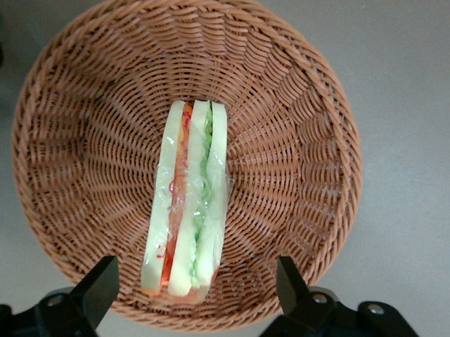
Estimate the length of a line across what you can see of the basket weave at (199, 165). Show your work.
Physical span ~ 29.4 cm
Edge pixels: (13, 165), (361, 165)
Span in pixels = 361 - 13 = 348 px
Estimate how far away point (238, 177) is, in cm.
26.2
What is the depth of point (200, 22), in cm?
21.2
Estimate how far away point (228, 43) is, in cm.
22.3
